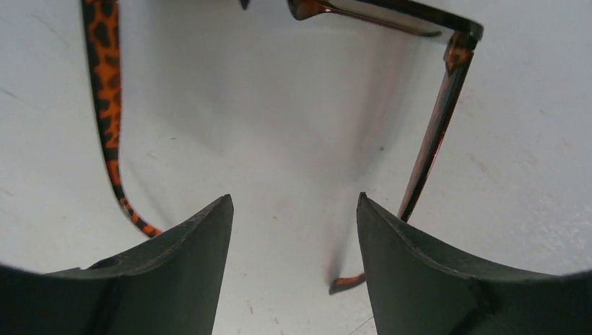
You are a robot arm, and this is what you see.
[INFO] the spot at (232,313) depth from viewpoint: 21.2 cm.
[INFO] the spot at (37,45) z distance from camera: 17.0 cm.
[INFO] the spot at (346,261) z-depth: 17.7 cm.
[INFO] the spot at (476,63) depth estimate: 12.7 cm.
[INFO] camera range to the spot at (298,101): 15.0 cm.
